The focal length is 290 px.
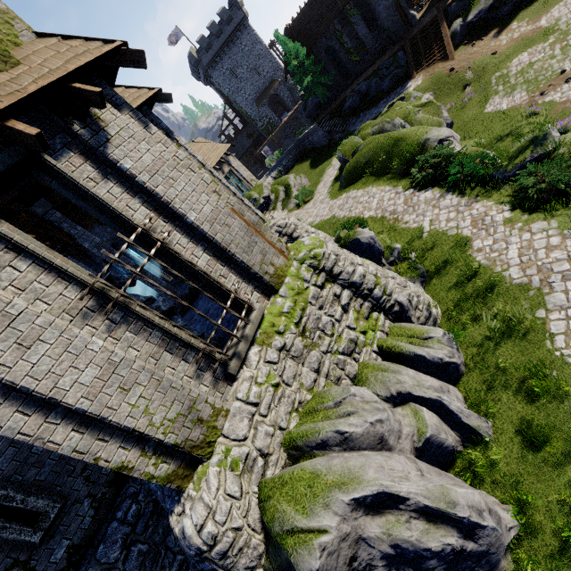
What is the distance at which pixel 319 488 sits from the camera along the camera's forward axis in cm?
461

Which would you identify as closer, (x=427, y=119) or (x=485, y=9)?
(x=427, y=119)

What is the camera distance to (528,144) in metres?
10.6

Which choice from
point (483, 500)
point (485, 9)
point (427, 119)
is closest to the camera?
point (483, 500)

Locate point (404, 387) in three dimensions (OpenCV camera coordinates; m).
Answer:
(2.86, 2.45, 6.85)

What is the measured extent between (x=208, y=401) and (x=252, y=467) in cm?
145

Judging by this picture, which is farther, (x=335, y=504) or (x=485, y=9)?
(x=485, y=9)

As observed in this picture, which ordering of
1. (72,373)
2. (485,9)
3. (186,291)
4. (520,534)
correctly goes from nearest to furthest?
(72,373)
(520,534)
(186,291)
(485,9)

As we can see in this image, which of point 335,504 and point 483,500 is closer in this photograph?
point 335,504

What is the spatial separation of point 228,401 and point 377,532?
10.9 feet

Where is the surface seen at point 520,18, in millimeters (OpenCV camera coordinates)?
(17447, -19830, 21188)

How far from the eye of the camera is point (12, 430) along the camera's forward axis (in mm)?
3865

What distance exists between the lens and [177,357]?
547 centimetres

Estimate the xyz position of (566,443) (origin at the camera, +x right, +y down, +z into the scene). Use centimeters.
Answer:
(570, 321, 579)

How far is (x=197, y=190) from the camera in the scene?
20.9 feet

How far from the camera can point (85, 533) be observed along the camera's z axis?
627 centimetres

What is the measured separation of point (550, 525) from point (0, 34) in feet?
43.6

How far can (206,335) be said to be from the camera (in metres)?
8.38

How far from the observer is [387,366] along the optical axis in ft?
23.7

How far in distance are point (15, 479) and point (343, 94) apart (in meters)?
39.9

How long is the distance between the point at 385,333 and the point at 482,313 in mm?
3000

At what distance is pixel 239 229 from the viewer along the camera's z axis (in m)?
6.86

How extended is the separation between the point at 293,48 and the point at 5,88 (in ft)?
125
